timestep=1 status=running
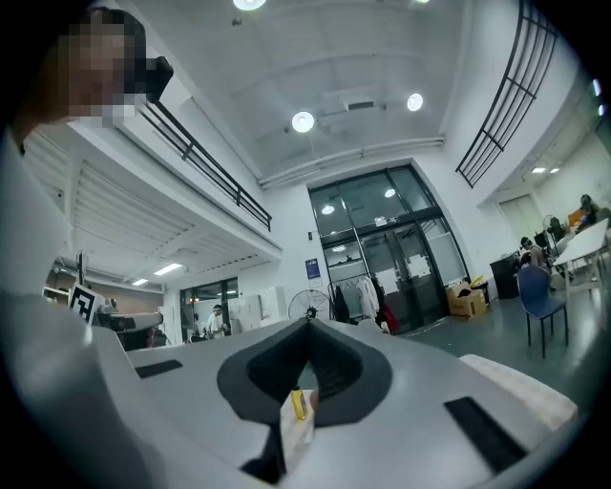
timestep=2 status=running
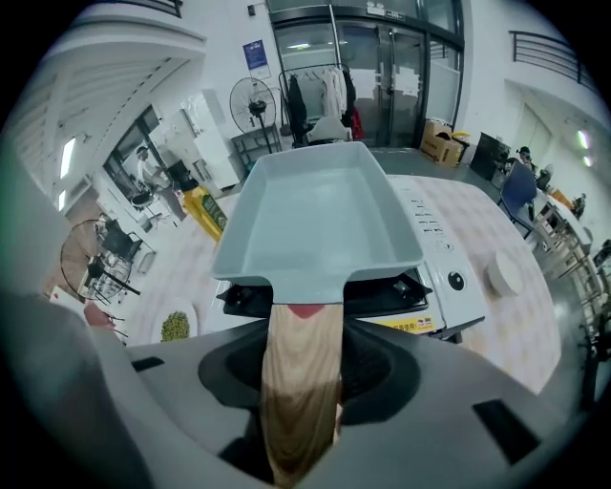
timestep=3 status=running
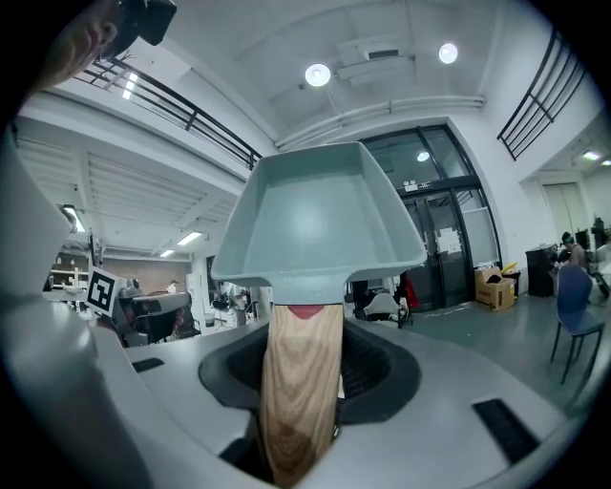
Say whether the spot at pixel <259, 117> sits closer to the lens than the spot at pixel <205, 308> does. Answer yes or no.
Yes.

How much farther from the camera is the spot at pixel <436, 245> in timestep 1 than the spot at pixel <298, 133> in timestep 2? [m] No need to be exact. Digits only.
1.1

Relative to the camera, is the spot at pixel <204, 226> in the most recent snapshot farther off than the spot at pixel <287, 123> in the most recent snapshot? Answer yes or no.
No.

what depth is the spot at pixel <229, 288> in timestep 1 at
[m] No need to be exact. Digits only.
4.5

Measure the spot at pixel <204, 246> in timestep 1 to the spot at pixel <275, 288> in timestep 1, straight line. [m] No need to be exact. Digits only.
1.9

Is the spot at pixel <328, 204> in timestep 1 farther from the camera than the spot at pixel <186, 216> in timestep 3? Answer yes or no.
Yes.

